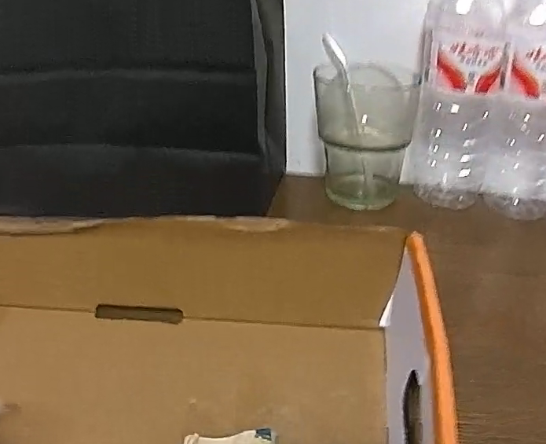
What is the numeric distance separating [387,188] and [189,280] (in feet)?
0.683

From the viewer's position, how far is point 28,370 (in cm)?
31.9

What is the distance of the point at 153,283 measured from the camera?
0.348 metres

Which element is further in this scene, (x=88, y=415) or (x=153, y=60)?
(x=153, y=60)

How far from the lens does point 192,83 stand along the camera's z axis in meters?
0.406

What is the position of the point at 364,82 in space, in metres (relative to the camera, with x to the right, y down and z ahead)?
(0.078, -0.119, 0.485)

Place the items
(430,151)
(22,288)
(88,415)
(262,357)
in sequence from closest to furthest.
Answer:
1. (88,415)
2. (262,357)
3. (22,288)
4. (430,151)

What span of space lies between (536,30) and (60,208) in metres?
0.415

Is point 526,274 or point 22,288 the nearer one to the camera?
point 22,288

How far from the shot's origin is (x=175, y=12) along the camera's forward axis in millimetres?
383

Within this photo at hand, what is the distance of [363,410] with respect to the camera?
0.958ft

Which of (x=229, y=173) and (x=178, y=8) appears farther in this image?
(x=229, y=173)

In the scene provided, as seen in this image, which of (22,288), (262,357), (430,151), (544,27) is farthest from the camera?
(430,151)

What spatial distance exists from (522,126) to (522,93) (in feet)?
0.093

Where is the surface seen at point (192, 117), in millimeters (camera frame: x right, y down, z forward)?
(-57, -77, 418)

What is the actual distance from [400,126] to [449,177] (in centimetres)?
6.7

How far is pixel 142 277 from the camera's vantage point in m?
0.346

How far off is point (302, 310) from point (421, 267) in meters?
0.091

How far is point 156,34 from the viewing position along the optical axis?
1.292 ft

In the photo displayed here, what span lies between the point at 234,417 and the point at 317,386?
5.0 cm

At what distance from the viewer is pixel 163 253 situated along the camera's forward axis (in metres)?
0.336

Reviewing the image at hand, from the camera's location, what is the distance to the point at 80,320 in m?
0.358

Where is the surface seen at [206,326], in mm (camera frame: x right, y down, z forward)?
(-41, 64, 353)
